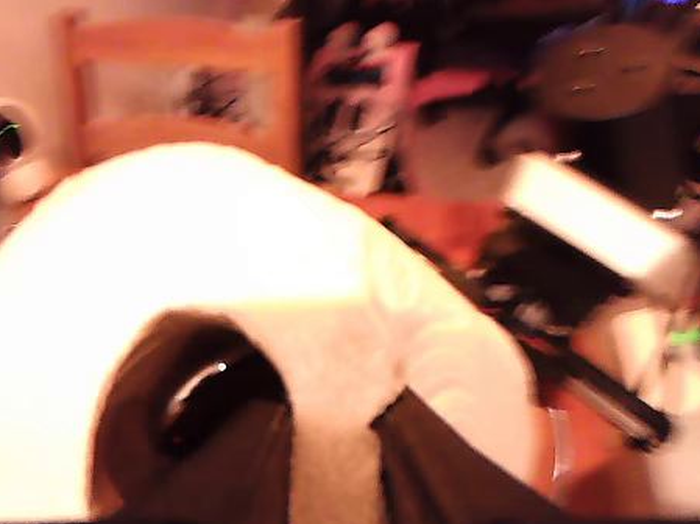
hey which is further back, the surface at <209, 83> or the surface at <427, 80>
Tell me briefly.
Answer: Looks like the surface at <427, 80>.
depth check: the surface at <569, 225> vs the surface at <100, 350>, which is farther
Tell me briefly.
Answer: I think the surface at <569, 225>.
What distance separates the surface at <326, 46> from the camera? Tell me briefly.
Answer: About 7.8 feet.
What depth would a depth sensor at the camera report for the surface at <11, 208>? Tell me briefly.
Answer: Approximately 2.5 feet.
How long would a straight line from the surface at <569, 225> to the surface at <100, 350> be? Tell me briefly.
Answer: I'd say 0.8 feet.
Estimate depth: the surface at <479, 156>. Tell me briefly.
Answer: That's 9.0 feet.
